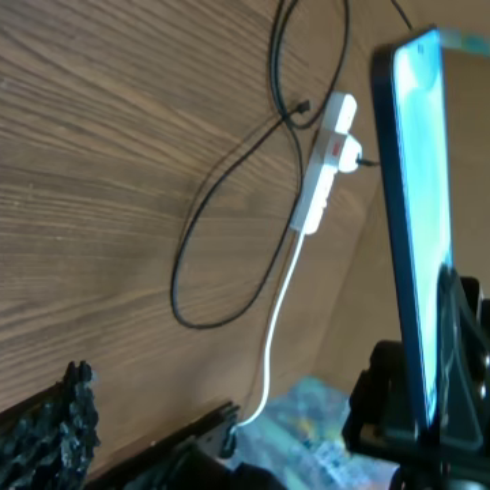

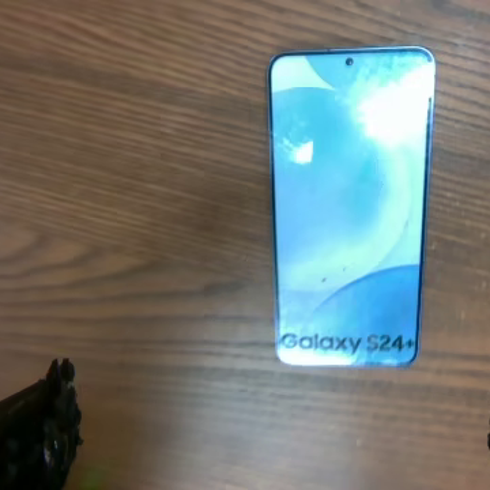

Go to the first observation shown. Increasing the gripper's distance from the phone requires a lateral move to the left.
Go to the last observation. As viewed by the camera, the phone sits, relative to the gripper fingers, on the right.
